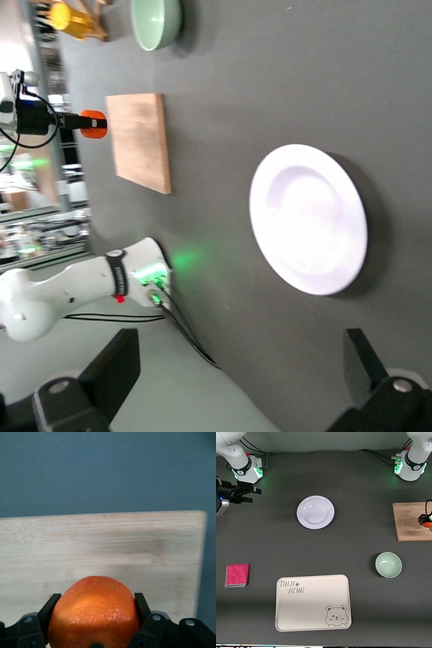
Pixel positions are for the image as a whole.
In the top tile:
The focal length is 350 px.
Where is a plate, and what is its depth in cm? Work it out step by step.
Pixel: (309, 219)
Endpoints: (278, 149), (339, 292)
Apparent size = sqrt((339 - 278)^2 + (292 - 149)^2) = 155 px
True size: about 21.5 cm
Depth = focal length * true size / apparent size = 350 * 21.5 / 155 = 48.5 cm
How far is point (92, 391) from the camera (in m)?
0.114
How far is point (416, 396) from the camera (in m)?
0.099
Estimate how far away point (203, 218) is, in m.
0.766
